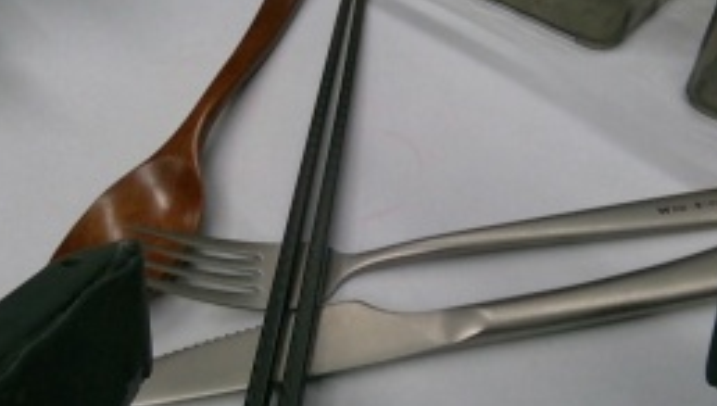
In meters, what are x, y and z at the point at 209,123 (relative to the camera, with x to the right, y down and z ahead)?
(-0.054, -0.028, 0.220)

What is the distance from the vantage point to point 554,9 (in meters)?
0.228

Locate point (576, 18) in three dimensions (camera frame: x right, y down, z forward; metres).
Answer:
(0.081, -0.068, 0.223)

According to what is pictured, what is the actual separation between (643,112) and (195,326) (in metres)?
0.162

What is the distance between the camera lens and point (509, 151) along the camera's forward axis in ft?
0.662

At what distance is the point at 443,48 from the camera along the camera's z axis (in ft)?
0.786

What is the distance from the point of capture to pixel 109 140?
236 mm

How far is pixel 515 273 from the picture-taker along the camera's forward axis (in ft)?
0.568

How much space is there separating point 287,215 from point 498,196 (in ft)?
0.223

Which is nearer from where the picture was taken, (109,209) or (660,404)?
(660,404)

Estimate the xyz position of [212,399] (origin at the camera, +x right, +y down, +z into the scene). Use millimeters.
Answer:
(-40, 53, 163)

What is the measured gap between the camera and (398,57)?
0.240 m

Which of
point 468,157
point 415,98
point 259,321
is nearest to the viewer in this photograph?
point 259,321

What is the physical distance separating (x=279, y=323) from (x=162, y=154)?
77 mm

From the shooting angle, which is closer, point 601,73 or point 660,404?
point 660,404

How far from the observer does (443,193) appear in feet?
0.642

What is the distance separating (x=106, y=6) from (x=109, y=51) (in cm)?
3.7

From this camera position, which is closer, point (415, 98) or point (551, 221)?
point (551, 221)

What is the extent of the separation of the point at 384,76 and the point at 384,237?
7.6cm

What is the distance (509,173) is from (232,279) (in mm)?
94

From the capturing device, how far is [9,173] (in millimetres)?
232

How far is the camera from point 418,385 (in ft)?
0.516

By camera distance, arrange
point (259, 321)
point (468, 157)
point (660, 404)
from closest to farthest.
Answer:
point (660, 404) < point (259, 321) < point (468, 157)
